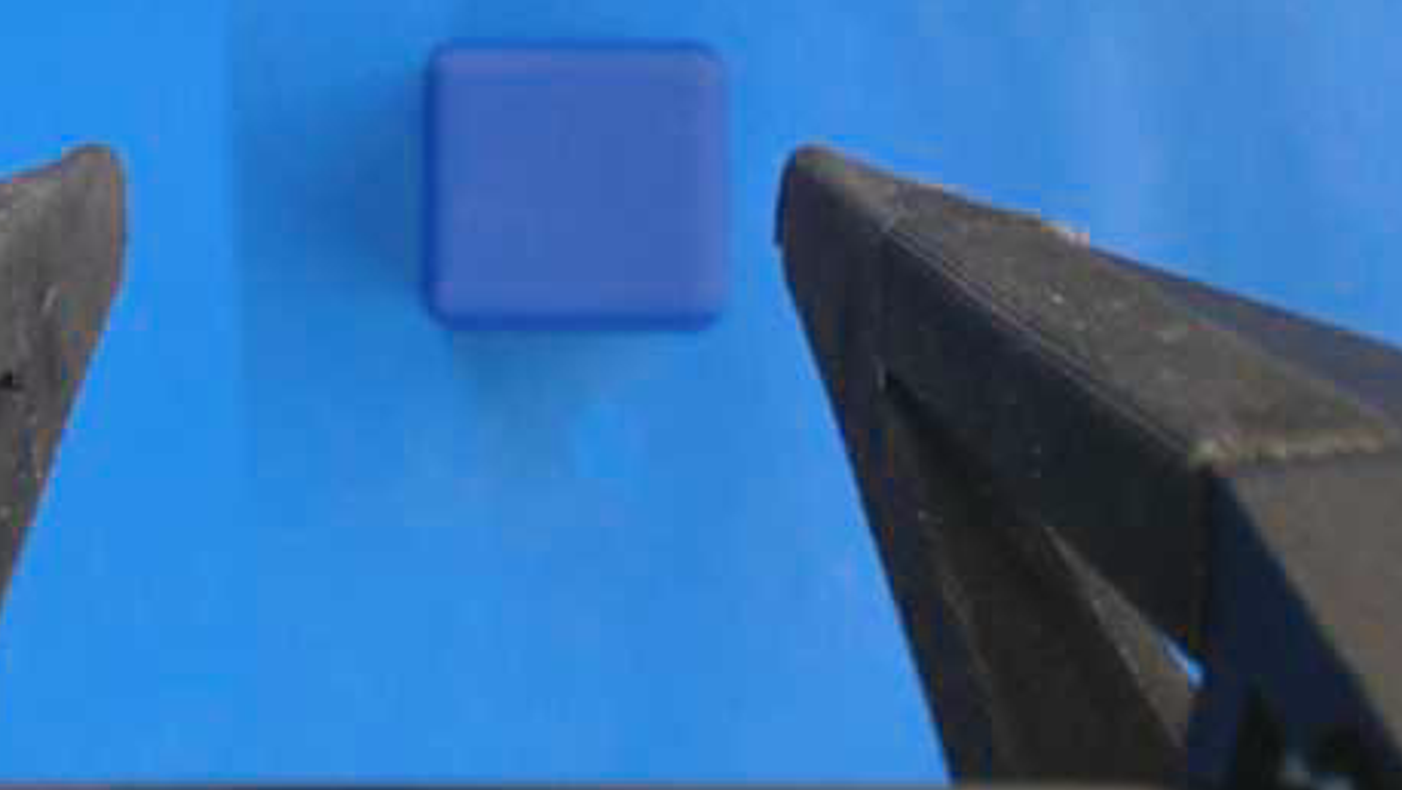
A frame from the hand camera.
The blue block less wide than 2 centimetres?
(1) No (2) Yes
(1) No
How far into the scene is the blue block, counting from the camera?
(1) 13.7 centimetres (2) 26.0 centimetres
(2) 26.0 centimetres
